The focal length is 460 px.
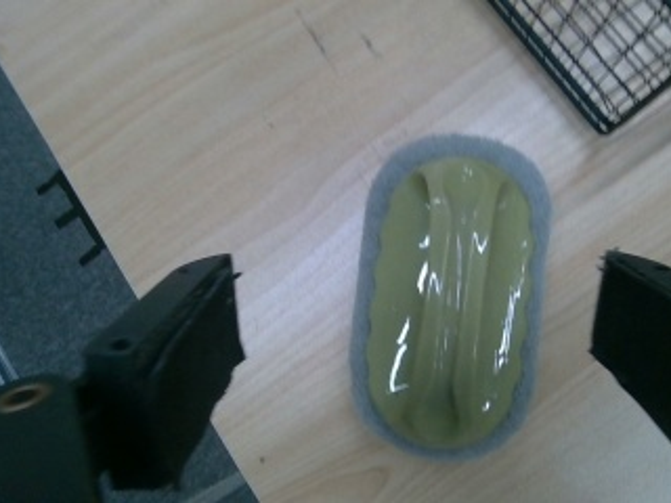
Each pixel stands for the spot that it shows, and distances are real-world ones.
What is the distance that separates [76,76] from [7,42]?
2.00 inches

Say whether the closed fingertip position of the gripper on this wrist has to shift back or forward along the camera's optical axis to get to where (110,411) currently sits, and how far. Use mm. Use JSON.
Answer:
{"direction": "back", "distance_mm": 46}

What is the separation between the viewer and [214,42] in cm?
24.4

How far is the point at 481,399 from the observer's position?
0.579 feet

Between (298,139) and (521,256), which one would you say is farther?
(298,139)

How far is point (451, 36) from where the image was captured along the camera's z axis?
0.722ft

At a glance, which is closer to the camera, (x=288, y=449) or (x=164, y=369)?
(x=164, y=369)

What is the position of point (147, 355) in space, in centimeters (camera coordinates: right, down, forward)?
(-2.7, 1.5, 6.7)

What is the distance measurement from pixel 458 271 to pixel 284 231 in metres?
0.089

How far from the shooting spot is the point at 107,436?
0.224ft

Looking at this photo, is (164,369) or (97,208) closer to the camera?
(164,369)

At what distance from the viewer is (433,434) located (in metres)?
0.179

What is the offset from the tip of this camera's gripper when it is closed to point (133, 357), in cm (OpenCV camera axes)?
(-4.6, 0.7, -4.7)

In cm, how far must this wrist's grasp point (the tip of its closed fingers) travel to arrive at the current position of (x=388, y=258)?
8.1

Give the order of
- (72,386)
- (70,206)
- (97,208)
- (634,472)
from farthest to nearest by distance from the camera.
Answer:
(70,206), (97,208), (634,472), (72,386)

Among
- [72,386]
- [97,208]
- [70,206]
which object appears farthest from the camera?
[70,206]

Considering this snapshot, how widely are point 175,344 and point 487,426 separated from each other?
0.147 meters

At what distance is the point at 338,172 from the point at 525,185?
3.50 inches

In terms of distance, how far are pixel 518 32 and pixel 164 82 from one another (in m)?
0.182

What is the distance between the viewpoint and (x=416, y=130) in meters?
0.219

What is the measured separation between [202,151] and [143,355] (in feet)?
0.621

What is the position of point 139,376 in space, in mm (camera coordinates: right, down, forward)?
(-27, 17, 65)

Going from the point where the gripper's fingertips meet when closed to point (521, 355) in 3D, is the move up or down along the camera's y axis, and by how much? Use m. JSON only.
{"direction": "down", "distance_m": 0.038}

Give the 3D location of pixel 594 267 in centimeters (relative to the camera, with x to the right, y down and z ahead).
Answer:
(11.6, 0.7, 19.5)

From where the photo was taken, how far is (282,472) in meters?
0.214

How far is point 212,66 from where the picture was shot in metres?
0.243

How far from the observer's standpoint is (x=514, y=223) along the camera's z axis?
0.605 feet
